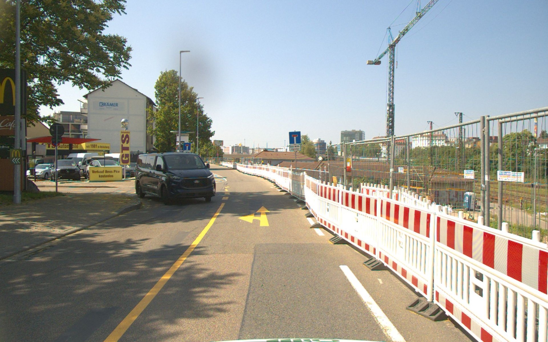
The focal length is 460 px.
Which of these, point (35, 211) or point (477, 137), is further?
point (35, 211)

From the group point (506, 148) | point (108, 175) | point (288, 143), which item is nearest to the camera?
point (506, 148)

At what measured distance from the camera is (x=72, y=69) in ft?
73.7

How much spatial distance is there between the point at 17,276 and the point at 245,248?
370 cm

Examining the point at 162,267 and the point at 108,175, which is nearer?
the point at 162,267

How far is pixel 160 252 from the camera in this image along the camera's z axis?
8.21m

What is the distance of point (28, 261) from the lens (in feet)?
25.4

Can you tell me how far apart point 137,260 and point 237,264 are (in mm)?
1727

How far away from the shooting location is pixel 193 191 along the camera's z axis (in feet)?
58.0

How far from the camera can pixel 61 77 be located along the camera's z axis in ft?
60.9

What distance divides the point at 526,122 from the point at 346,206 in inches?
187

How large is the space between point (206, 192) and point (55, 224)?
6.97 m

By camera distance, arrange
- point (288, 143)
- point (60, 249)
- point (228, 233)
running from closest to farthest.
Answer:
1. point (60, 249)
2. point (228, 233)
3. point (288, 143)

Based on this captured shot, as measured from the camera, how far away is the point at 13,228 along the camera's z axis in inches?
422

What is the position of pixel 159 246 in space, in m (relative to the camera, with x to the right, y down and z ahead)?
(-2.30, 1.44, 8.94)

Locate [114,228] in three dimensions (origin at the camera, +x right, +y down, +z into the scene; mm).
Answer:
(-4163, 1457, 11720)

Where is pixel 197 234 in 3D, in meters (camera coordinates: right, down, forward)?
(-1.85, 1.43, 10.48)

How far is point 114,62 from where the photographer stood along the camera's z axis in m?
20.3

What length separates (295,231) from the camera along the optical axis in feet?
34.5

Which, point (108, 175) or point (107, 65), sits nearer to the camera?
point (107, 65)

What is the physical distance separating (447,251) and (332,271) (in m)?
2.04

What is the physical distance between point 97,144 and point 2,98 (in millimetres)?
54756

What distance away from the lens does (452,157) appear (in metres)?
5.64
